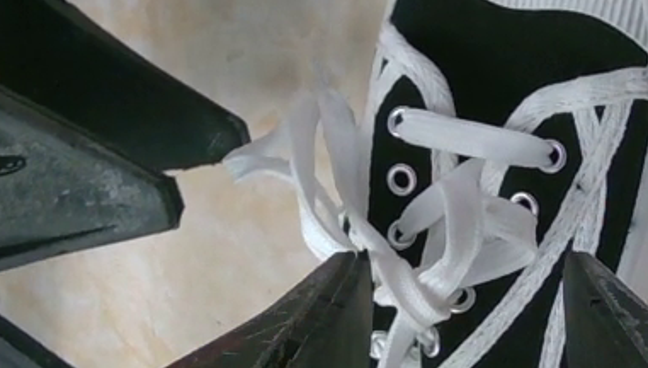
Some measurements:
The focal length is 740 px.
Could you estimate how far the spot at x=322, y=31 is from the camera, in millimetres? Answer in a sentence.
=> Measured from the camera, the spot at x=322, y=31 is 276 millimetres away.
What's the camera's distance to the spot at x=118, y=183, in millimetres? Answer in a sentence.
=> From the viewpoint of this photo, the spot at x=118, y=183 is 190 millimetres away.
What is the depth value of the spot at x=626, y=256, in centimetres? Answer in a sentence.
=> The spot at x=626, y=256 appears at a camera distance of 17.6 centimetres.
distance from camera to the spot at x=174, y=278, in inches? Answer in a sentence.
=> The range from the camera to the spot at x=174, y=278 is 14.5 inches.
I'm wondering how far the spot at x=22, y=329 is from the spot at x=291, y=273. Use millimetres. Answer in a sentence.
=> A string stretched from the spot at x=291, y=273 to the spot at x=22, y=329 would measure 230 millimetres.
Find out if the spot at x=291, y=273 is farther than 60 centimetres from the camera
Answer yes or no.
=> No.
